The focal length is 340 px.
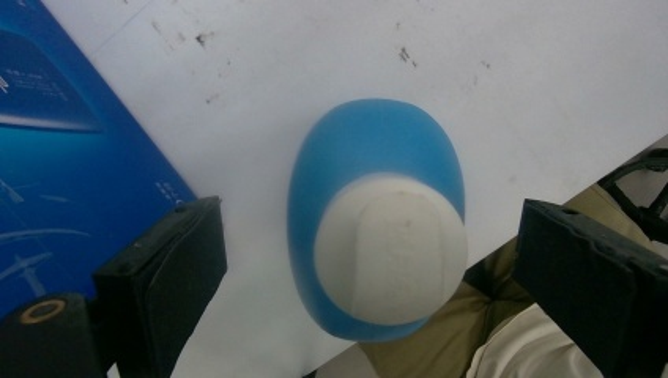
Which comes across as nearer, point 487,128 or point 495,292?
point 487,128

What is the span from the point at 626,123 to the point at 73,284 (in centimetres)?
35.1

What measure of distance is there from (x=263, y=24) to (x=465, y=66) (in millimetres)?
147

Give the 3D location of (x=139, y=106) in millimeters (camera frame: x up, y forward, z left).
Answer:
(61, 249, 143)

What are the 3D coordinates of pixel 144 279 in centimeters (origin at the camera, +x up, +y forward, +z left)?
(-1.6, 6.2, 3.4)

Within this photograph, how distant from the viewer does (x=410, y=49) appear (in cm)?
24.3

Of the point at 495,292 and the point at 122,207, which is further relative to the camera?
the point at 495,292

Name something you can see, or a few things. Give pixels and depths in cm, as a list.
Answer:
- white cap (389, 249): 6.5 cm
- bottle (371, 142): 8.7 cm

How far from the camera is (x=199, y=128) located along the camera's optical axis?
0.826 feet

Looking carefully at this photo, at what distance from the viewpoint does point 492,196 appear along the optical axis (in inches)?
10.33

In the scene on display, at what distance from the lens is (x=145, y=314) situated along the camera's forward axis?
0.062 m

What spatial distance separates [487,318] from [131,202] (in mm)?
410

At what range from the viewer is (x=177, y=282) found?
0.239ft

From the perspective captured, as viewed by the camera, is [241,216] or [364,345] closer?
[241,216]

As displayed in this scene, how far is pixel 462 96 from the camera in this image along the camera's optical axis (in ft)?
0.817

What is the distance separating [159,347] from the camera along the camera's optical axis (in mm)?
66

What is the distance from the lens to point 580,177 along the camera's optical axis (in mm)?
260

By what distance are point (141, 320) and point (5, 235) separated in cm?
10.0
